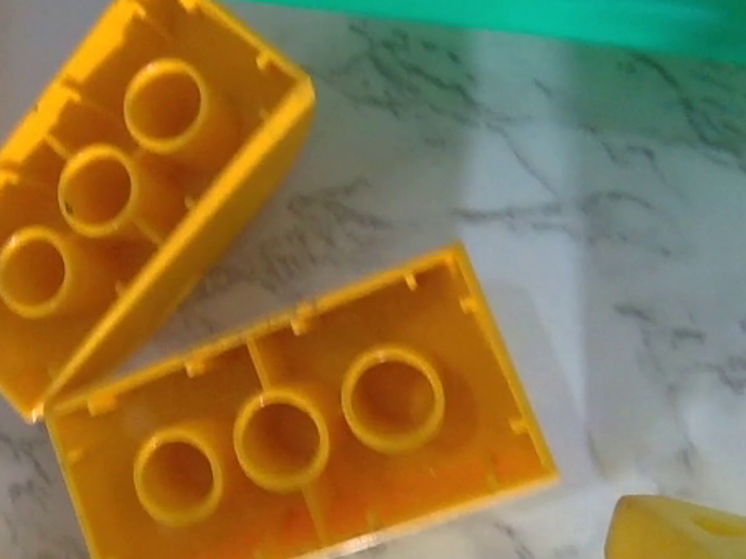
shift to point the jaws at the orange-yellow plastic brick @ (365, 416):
0.008 meters right, then 0.019 meters up.
